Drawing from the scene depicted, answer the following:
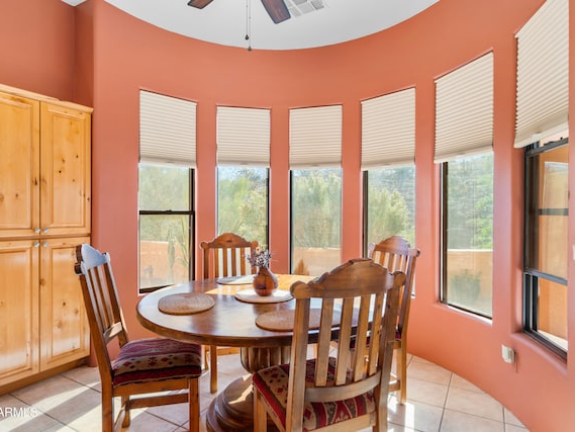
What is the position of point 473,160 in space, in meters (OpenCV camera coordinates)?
(1.49, -0.45, 2.82)

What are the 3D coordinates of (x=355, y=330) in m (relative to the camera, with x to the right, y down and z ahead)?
(0.32, 0.54, 1.67)

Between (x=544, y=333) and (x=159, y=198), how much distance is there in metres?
3.27

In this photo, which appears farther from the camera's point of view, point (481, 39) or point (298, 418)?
point (481, 39)

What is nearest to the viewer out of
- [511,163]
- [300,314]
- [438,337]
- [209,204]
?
[300,314]

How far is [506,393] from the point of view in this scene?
234cm

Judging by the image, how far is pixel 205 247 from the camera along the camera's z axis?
297cm

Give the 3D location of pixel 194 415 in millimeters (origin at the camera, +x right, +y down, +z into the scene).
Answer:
(-493, 1054, 1863)

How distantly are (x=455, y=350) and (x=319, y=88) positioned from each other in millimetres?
2794

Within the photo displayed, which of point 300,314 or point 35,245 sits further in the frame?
point 35,245

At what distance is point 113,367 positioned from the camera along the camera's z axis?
1803mm

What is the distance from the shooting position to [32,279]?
261 centimetres

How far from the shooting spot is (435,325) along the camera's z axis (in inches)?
120

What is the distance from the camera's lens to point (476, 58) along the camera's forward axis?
104 inches

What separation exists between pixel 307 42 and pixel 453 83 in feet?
5.14

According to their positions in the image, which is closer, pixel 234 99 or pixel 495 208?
pixel 495 208

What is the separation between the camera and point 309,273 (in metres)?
3.85

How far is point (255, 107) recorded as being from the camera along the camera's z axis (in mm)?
3797

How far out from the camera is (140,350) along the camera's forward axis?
1.99 metres

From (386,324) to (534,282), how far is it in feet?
4.51

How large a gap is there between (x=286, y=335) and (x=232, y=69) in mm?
3077

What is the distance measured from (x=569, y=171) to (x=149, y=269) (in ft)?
10.9

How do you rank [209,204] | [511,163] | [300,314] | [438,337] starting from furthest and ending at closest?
[209,204]
[438,337]
[511,163]
[300,314]
